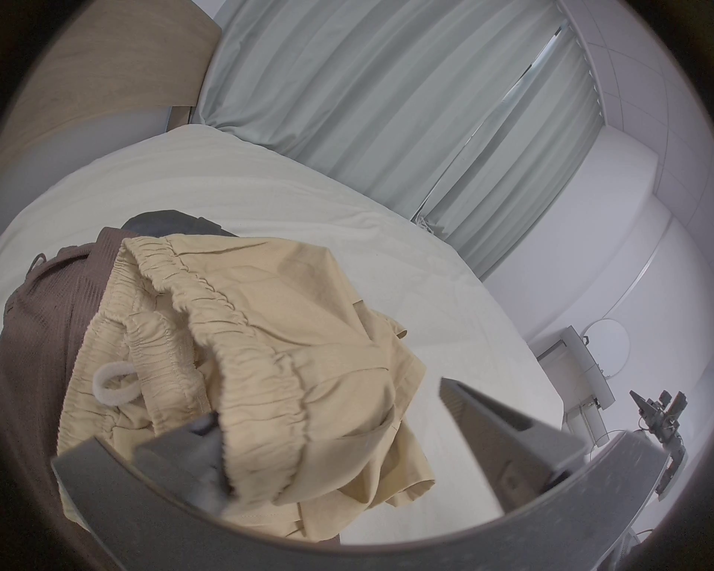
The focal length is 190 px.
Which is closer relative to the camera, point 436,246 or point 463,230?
point 436,246

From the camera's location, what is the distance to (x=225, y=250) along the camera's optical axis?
5.20 inches

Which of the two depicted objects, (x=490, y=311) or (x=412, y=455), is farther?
(x=490, y=311)

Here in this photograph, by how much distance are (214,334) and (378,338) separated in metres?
0.152

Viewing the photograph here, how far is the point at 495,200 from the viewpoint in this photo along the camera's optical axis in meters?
1.301

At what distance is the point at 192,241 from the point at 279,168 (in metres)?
0.672

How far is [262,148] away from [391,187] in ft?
2.483

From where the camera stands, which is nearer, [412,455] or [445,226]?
[412,455]

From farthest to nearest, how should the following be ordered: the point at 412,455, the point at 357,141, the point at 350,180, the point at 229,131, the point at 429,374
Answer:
1. the point at 350,180
2. the point at 357,141
3. the point at 229,131
4. the point at 429,374
5. the point at 412,455

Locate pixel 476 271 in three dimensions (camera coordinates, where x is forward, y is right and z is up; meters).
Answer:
(1.844, 1.274, 0.148)

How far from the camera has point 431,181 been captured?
1.113 metres

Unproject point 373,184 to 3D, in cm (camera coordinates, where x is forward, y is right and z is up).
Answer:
(107.9, 9.8, 60.8)

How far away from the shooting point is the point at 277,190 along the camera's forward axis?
457 millimetres

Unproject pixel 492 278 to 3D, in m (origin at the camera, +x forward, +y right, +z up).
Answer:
(1.923, 1.548, 0.087)

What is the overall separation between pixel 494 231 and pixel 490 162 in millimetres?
694

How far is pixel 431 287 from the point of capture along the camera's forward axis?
564mm

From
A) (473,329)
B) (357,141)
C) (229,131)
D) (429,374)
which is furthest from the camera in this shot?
(357,141)

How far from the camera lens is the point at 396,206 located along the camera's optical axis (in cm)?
121.9

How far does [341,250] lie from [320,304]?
27.5 centimetres

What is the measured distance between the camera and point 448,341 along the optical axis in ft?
1.291

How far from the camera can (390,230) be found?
2.515 ft

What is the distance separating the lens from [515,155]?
984mm

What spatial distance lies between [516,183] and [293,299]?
192.5 cm
